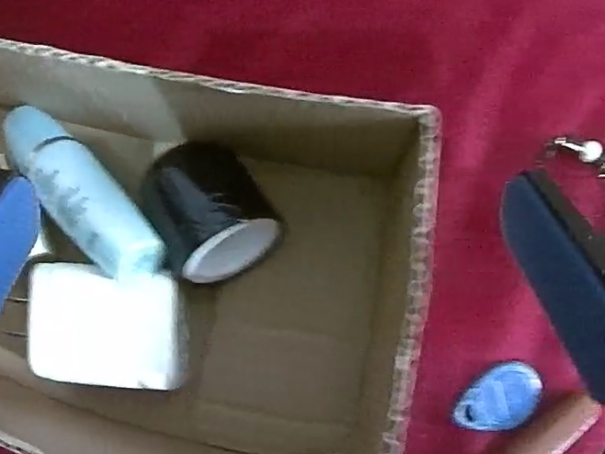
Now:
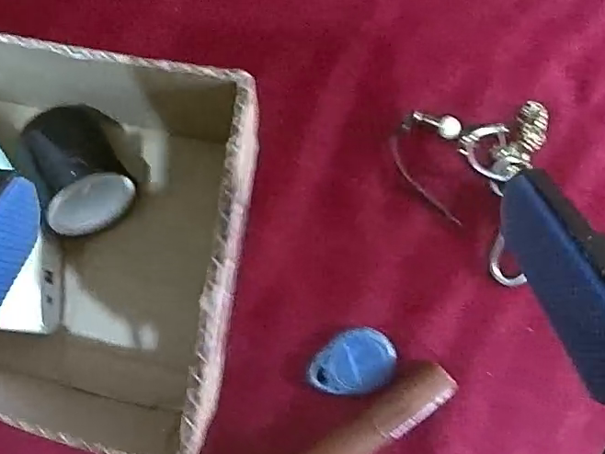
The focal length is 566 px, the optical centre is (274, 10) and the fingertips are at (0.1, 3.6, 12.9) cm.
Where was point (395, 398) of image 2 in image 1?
[541, 430]
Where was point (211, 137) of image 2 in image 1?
[371, 173]
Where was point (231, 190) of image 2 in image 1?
[425, 238]
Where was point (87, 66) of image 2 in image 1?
[228, 99]
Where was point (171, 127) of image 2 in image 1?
[326, 163]
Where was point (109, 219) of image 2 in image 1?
[249, 263]
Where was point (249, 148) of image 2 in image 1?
[436, 189]
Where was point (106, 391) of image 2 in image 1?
[249, 447]
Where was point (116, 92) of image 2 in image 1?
[261, 126]
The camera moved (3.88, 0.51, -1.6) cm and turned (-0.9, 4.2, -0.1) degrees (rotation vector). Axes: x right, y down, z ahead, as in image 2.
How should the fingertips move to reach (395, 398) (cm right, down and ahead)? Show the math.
In image 1: (541, 430)
Lens distortion: too large to triangulate
Depth by eye ≈ 16.3 cm
Right of the camera ≈ 4.3 cm
Down from the camera ≈ 13.8 cm
From the fingertips = (right, down, depth) − fingertips = (4.3, 13.8, 16.3) − (0.1, 3.6, 12.9) = (4.2, 10.2, 3.4) cm
If I closed now, would that point be between the fingertips? no
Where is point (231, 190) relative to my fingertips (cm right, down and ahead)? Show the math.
In image 1: (425, 238)
Lens distortion: too large to triangulate
Depth by eye ≈ 14.8 cm
Right of the camera ≈ -1.2 cm
Down from the camera ≈ 4.9 cm
From the fingertips = (right, down, depth) − fingertips = (-1.2, 4.9, 14.8) − (0.1, 3.6, 12.9) = (-1.3, 1.3, 1.9) cm
If I closed now, would that point be between the fingertips? no
